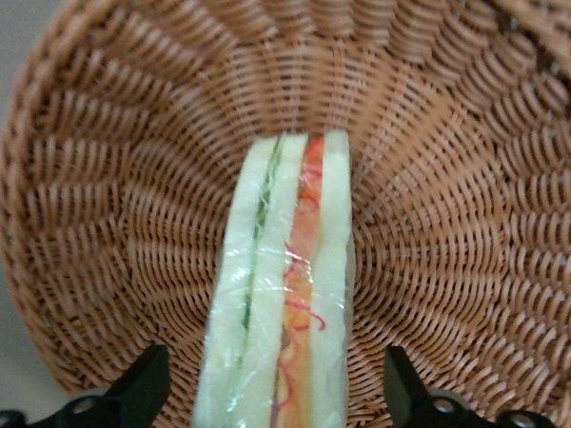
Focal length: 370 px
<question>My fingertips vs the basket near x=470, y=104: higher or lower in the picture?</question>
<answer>In the picture, the fingertips appear lower than the basket near x=470, y=104.</answer>
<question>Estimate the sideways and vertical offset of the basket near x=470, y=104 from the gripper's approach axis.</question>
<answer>Go 89 mm right and 110 mm up.</answer>
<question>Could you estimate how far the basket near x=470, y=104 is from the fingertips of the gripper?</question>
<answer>Distance is 144 mm.</answer>
